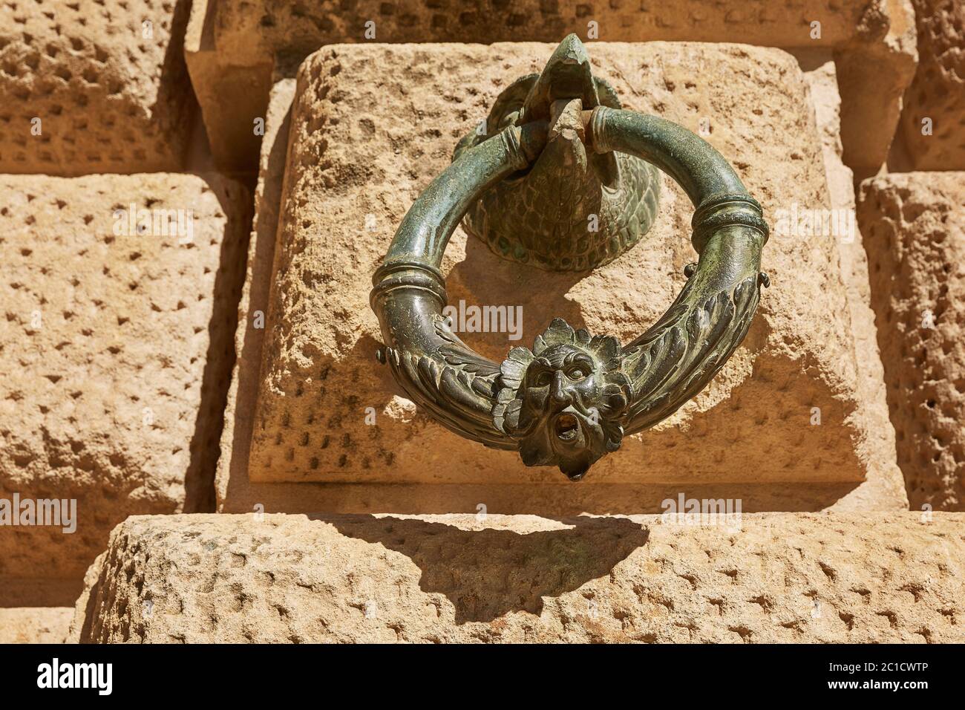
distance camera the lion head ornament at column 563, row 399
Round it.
About 5 ft

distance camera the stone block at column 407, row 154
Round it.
About 6 ft

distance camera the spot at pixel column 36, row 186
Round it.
About 7 ft

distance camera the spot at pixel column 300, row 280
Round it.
About 6 ft

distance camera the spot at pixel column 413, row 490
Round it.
About 6 ft

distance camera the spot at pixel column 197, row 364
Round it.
About 6 ft

